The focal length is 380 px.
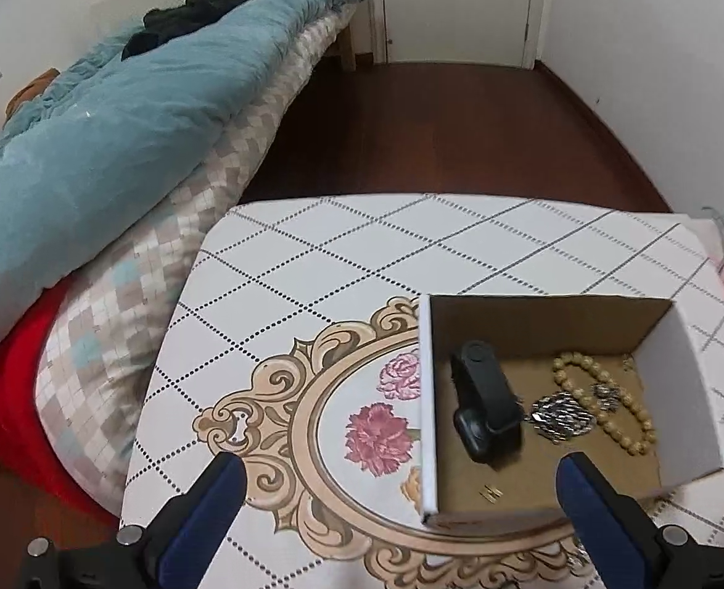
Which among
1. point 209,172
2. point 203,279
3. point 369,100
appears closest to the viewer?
point 203,279

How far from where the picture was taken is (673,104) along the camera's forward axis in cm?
75.1

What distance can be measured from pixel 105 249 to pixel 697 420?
53.1 centimetres

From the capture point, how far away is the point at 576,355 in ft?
0.777

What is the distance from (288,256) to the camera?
33.9 centimetres

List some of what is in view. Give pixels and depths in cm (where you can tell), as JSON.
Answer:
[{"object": "tan bead bracelet", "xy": [605, 405]}, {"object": "silver chain", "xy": [562, 416]}, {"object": "teal duvet", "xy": [88, 159]}, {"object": "open cardboard box", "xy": [685, 393], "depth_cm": 16.8}, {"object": "black wristband", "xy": [486, 405], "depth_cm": 18.5}]

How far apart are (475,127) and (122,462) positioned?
147.2 centimetres

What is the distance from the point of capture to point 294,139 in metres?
1.367

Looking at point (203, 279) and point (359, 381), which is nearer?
point (359, 381)

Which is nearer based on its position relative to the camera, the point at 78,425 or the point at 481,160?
the point at 78,425

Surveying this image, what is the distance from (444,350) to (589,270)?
0.168 metres

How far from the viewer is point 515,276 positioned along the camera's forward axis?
299mm

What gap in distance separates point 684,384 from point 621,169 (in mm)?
1327

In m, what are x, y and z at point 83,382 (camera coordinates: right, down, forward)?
(-0.250, 0.066, 0.263)

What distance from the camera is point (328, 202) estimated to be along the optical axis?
38.0 centimetres

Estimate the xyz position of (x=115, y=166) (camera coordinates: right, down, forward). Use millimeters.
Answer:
(-252, -138, 312)

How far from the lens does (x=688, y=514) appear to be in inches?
6.14

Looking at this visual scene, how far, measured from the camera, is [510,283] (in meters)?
0.295
